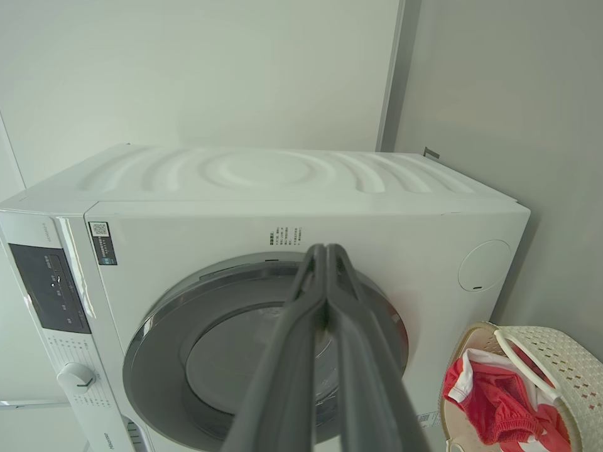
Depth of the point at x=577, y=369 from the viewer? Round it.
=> Estimated at 33 cm.
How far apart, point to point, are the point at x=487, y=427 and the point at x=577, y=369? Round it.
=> Estimated: 15 cm.
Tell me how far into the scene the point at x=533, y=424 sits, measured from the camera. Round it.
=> 37 cm, roughly.
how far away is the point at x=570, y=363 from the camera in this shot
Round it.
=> Looks like 34 cm.
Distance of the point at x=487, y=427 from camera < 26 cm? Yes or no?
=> No
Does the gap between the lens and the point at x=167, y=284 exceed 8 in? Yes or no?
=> Yes
